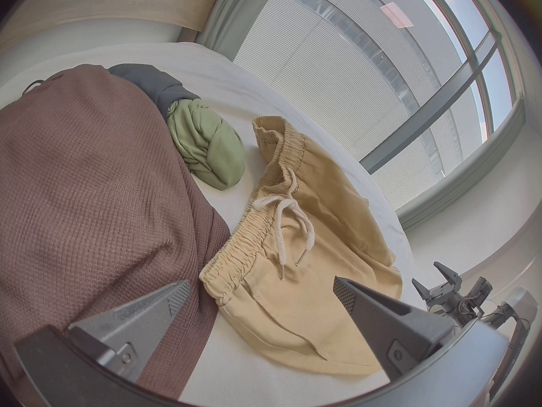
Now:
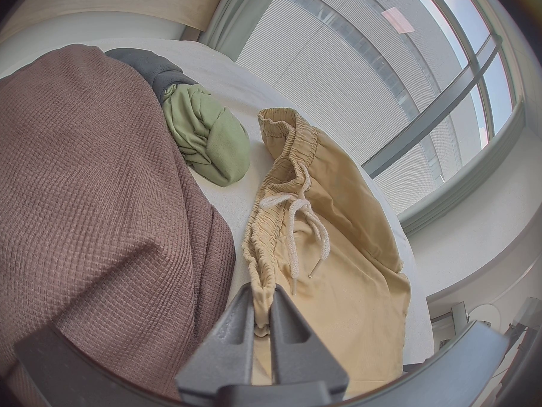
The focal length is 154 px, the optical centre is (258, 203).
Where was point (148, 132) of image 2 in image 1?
[158, 150]
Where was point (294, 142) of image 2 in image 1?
[283, 150]
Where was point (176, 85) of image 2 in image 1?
[178, 102]
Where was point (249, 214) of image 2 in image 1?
[243, 213]
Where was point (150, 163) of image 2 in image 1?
[162, 177]
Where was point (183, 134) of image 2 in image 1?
[186, 147]
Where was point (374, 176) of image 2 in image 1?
[374, 170]
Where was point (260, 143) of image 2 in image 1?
[255, 147]
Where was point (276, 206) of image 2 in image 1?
[267, 205]
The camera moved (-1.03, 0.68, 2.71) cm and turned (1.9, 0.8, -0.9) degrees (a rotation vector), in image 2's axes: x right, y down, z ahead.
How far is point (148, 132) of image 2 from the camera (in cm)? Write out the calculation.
Same point in image 1: (158, 150)
Lens distortion: too large to triangulate
Estimated depth ≈ 9.1 cm
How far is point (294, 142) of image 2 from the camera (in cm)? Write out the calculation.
Same point in image 1: (283, 150)
Lens distortion: small
Without the rotation = (283, 150) rotated by (-1.9, -0.8, 0.9) degrees = (281, 156)
Parallax in y = 156 - 142 = 14 px
Pixels from centre = 156 - 203 = -47 px
Depth = (focal length * move down - pixels from centre * move ahead) / parallax = (154 * 0.68 - (-47) * 2.71) / 14 = (104.72 - (-127.37)) / 14 = 232.09 / 14 = 16.6 cm
